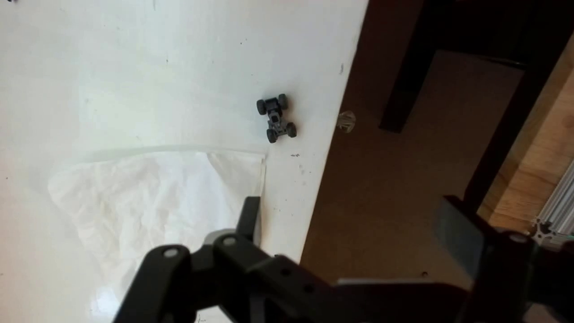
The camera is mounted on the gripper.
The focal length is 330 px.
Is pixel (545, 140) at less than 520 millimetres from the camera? yep
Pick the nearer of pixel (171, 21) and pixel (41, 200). pixel (171, 21)
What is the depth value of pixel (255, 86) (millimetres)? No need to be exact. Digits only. 274
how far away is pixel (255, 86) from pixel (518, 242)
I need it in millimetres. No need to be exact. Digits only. 214
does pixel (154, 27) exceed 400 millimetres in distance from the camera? nope
